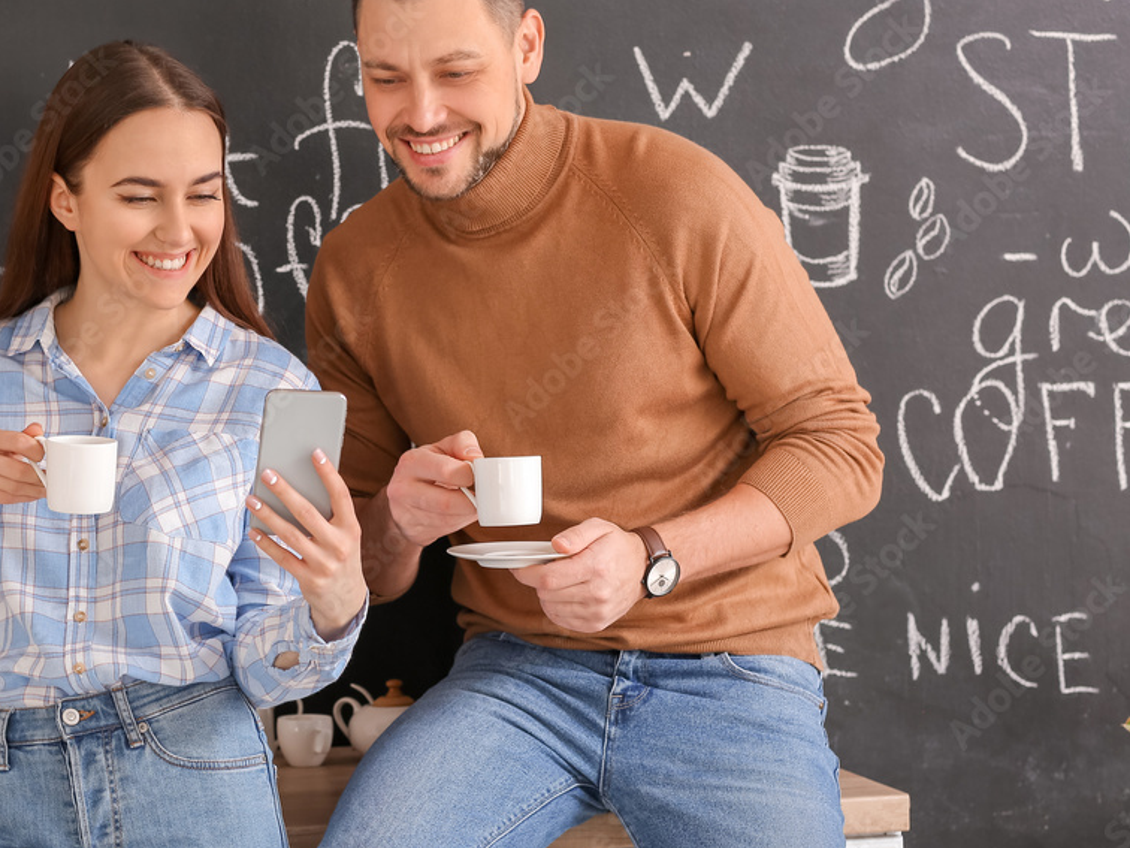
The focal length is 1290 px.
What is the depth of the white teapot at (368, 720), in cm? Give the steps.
Edge pixels: (398, 679), (344, 735)
Real span ≈ 13.0 cm
Span in pixels = √((398 − 344)² + (735 − 679)²) = 78 px
Depth = focal length × real span / span in pixels = 1290 × 13.0 / 78 = 215.0 cm
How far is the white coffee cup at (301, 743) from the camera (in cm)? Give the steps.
Edge pixels: (277, 738), (333, 738)
Real span ≈ 9.3 cm
Span in pixels = 333 − 277 = 56 px
Depth = focal length × real span / span in pixels = 1290 × 9.3 / 56 = 214.2 cm
